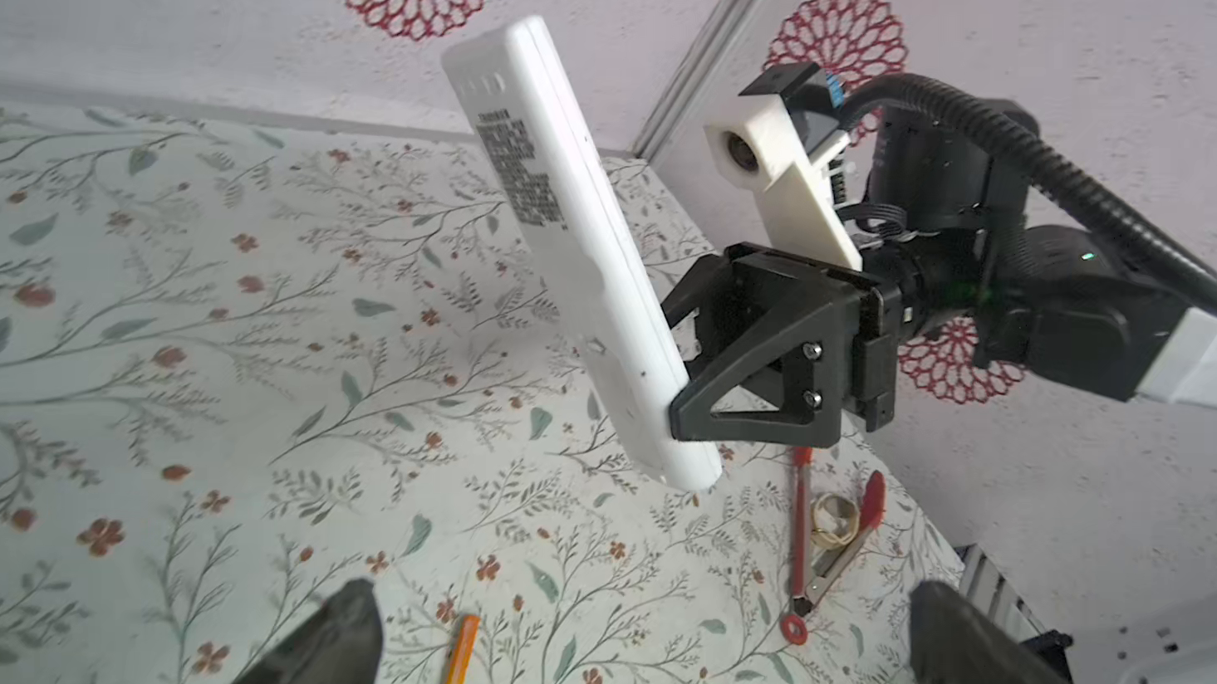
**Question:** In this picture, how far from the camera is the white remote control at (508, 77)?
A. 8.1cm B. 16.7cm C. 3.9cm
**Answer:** B.

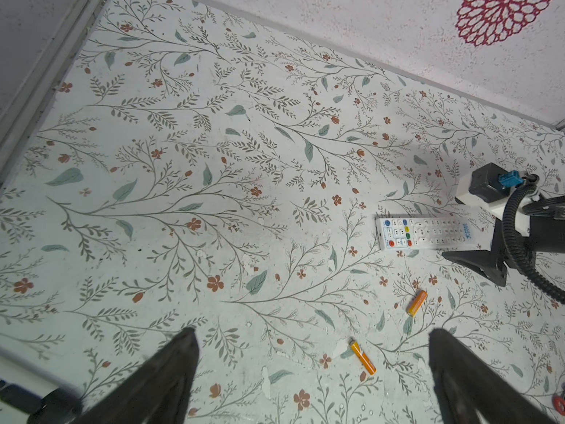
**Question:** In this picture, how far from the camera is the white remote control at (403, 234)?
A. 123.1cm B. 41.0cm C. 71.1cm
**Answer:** B.

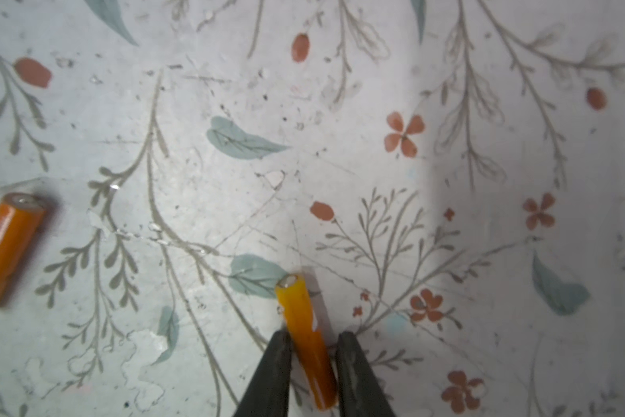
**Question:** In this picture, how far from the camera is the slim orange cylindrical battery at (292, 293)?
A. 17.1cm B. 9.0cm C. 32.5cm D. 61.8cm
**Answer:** B.

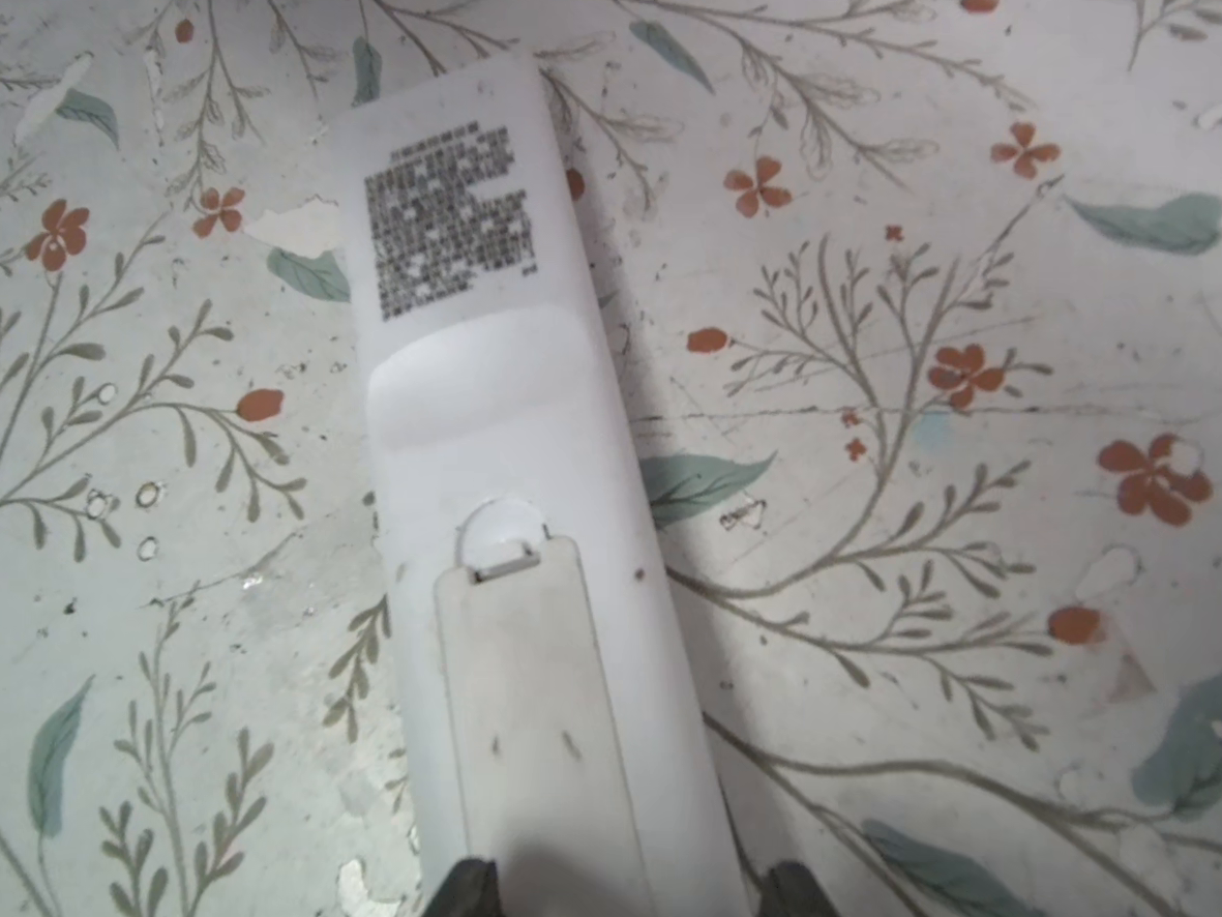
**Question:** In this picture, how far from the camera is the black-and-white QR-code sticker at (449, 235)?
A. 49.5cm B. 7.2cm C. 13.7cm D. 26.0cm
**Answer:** C.

